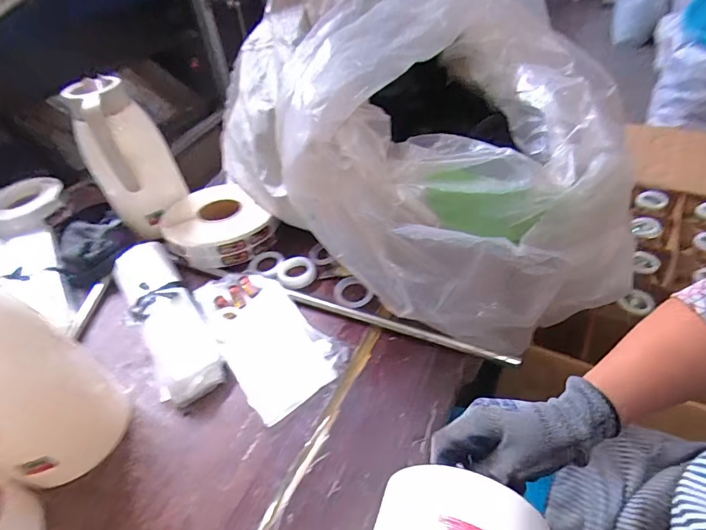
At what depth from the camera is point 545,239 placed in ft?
1.585

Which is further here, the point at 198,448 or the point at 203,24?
the point at 203,24

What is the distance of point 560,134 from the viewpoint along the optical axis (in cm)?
55.2

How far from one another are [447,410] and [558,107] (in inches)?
16.88

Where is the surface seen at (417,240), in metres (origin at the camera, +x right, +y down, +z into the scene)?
(0.073, -0.027, 0.467)

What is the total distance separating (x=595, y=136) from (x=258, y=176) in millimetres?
461

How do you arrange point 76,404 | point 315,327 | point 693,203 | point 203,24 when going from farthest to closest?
point 203,24 → point 693,203 → point 315,327 → point 76,404

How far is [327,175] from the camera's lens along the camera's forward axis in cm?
48.9

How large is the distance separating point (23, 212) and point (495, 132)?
2.896ft

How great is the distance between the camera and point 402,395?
49.5 cm

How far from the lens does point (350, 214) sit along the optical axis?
1.562 ft

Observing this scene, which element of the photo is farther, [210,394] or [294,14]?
[294,14]

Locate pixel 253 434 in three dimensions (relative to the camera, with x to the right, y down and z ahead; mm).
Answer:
(-116, 196, 480)

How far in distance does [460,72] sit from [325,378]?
0.685m

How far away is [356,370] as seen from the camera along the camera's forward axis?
20.85 inches

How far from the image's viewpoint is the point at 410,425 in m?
0.468

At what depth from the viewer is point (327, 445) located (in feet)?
1.509

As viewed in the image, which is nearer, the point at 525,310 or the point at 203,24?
the point at 525,310

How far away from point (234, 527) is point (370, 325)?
0.277m

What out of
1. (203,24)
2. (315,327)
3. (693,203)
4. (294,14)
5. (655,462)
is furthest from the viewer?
(203,24)

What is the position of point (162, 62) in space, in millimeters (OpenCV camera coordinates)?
(-1119, -1192, 2429)

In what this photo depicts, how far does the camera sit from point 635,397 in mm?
376

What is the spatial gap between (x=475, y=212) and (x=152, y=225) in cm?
58.8
